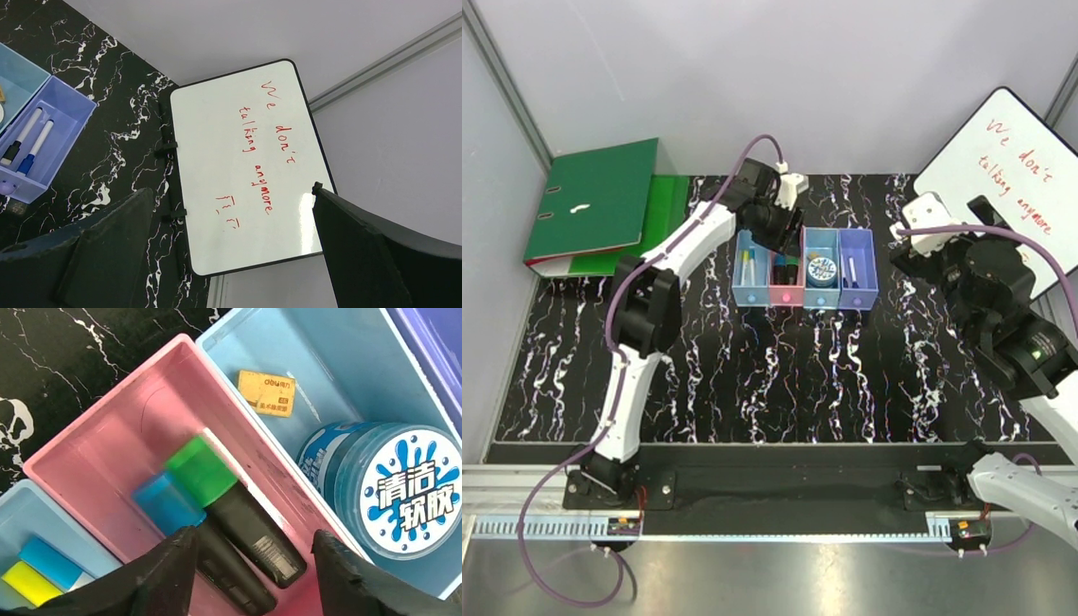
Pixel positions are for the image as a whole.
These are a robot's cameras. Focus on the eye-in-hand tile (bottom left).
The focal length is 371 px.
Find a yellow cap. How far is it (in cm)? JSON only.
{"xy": [26, 581], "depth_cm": 18.5}
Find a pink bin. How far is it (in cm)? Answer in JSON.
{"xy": [97, 459], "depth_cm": 19.1}
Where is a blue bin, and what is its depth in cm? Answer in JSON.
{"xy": [270, 331], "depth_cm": 20.7}
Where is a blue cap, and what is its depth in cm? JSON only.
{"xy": [49, 559], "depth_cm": 18.9}
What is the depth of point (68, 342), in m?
0.184
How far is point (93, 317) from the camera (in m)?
0.186
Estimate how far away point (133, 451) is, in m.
0.196
